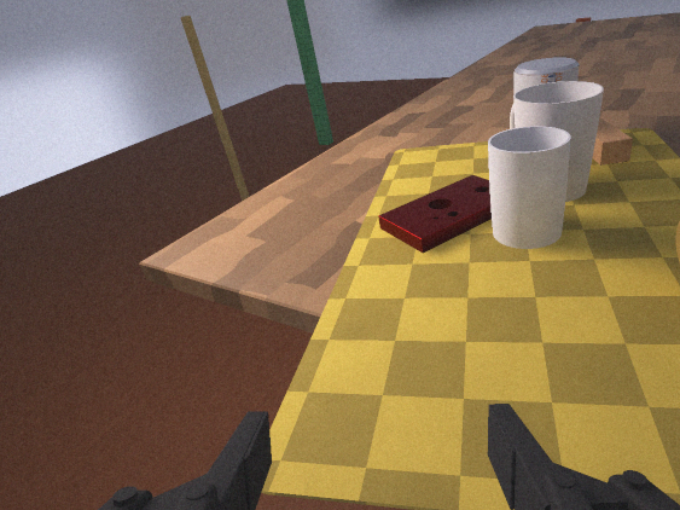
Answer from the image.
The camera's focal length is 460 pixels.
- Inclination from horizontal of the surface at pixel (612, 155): 90°
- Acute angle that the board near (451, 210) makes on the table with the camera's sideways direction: 29°
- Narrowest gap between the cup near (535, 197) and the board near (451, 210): 1.2 cm
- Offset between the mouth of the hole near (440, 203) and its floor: 0.6 cm
